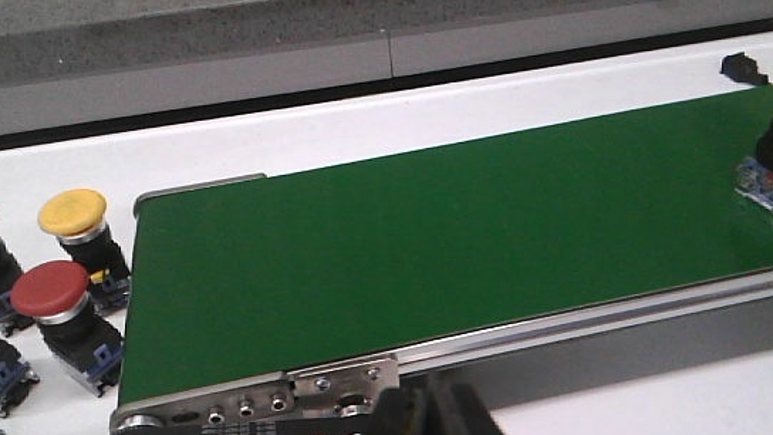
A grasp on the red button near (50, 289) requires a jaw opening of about 37 millimeters.
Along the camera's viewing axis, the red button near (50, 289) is 364 millimeters out.
